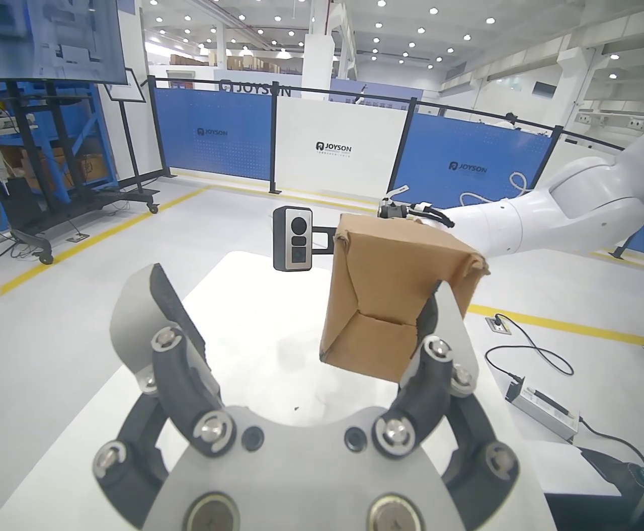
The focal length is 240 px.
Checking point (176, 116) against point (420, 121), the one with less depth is point (420, 121).
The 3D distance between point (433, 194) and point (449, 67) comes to 5.50 m.
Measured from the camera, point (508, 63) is 4.60 m away.
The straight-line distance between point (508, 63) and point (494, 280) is 5.93 m.
